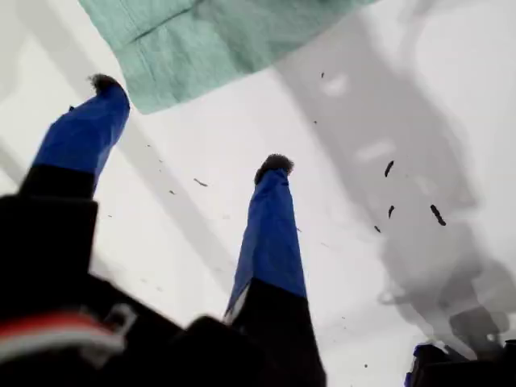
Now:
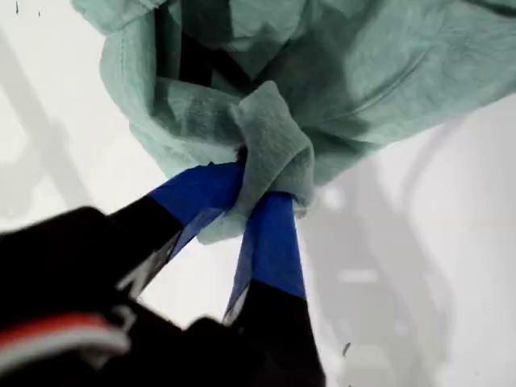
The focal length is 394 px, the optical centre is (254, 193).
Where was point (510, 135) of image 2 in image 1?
out of view
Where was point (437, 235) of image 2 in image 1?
out of view
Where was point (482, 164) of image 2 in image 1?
out of view
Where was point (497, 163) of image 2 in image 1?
out of view
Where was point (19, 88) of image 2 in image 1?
out of view
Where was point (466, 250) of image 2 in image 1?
out of view
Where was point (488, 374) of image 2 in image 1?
out of view
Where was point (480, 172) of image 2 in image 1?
out of view
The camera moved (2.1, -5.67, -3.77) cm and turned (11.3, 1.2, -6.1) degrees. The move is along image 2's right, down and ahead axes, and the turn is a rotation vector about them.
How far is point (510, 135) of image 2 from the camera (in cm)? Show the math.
Same point in image 1: out of view, so can't triangulate
Estimated depth ≈ 18.4 cm
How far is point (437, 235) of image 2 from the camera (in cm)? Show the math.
Same point in image 1: out of view, so can't triangulate
Estimated depth ≈ 21.2 cm
